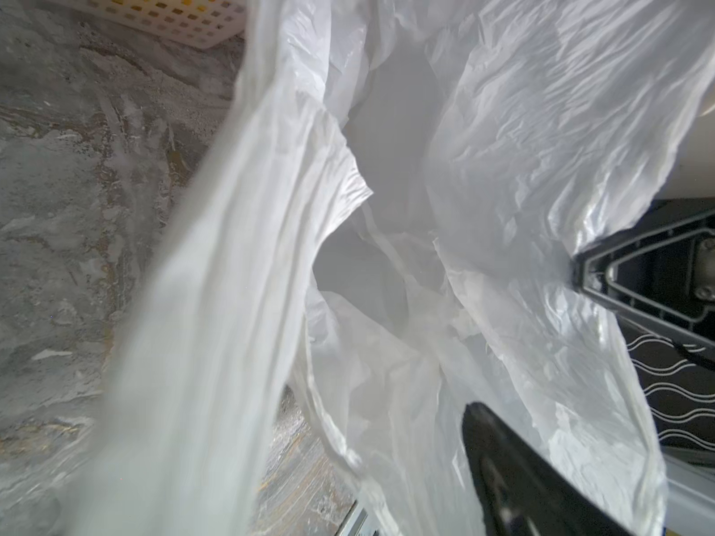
Measured from the camera, the point at (696, 242) is 142 millimeters away.
Depth comparison of the point at (218, 430) and the point at (15, 124): the farther is the point at (15, 124).
Looking through the camera, the point at (602, 350) is about 148 millimeters away.
Between the point at (136, 33) and the point at (585, 341), the one closer to the camera is the point at (585, 341).
The point at (660, 294) has a depth from the camera of 153 millimeters.
